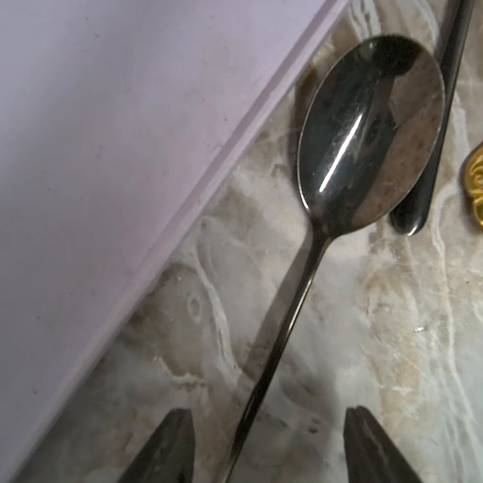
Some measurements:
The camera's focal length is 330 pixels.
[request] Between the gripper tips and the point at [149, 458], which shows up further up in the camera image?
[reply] In the camera image, the gripper tips appear further up.
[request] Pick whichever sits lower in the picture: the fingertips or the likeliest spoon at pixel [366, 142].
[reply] In the picture, the fingertips appear lower than the likeliest spoon at pixel [366, 142].
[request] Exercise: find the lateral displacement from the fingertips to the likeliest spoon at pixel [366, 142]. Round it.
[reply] Something like 3 centimeters to the right.
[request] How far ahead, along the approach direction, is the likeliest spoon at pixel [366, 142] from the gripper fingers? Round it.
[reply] Around 3 centimeters to go.
